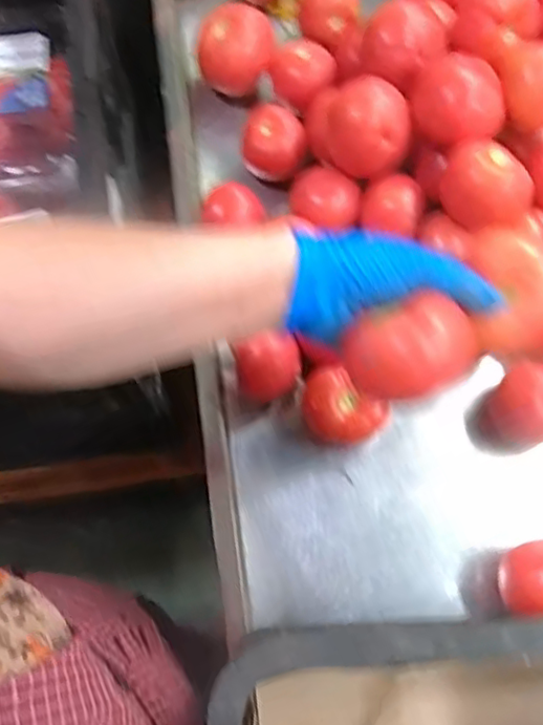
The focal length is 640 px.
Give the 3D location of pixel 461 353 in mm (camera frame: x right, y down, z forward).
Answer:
(118, -3, 394)

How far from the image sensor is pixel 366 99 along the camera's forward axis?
0.626 meters

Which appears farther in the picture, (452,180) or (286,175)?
(286,175)

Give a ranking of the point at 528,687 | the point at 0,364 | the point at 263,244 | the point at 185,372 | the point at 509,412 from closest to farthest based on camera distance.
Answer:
the point at 0,364
the point at 263,244
the point at 528,687
the point at 509,412
the point at 185,372

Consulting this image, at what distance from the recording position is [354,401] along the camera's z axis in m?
0.579

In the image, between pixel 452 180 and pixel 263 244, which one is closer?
pixel 263 244

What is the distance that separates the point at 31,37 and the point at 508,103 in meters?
0.439

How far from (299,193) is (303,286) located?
28.6 cm

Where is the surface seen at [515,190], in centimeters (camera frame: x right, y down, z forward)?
(21.7, -14.7, 58.7)

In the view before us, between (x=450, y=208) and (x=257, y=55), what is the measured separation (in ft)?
0.893

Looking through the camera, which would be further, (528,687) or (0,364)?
(528,687)

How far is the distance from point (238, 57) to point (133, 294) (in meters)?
0.452

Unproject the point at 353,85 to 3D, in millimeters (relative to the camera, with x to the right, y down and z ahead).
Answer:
(78, -252, 634)

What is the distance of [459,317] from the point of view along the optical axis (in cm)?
39.7

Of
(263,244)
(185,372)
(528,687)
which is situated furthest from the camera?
(185,372)

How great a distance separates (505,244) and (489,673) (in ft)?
1.040

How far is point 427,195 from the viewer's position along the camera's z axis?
62.9cm

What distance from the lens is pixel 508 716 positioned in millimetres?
456

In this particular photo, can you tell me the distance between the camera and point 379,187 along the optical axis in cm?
63.9

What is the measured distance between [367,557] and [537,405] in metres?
0.206

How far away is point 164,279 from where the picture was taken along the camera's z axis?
365mm

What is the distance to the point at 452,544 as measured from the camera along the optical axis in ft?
1.913

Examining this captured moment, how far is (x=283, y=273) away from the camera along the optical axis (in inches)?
15.46
